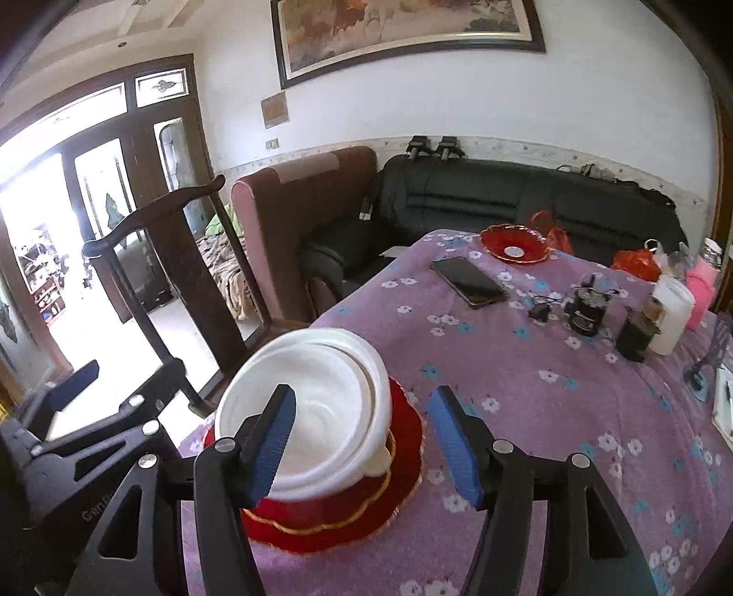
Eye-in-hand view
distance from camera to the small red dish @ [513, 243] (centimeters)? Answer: 56.7
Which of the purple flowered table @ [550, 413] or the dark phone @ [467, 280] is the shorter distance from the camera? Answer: purple flowered table
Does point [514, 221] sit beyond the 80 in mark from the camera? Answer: Nope
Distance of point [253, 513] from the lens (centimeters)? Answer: 18.1
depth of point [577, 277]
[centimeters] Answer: 43.8
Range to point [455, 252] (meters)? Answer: 0.560
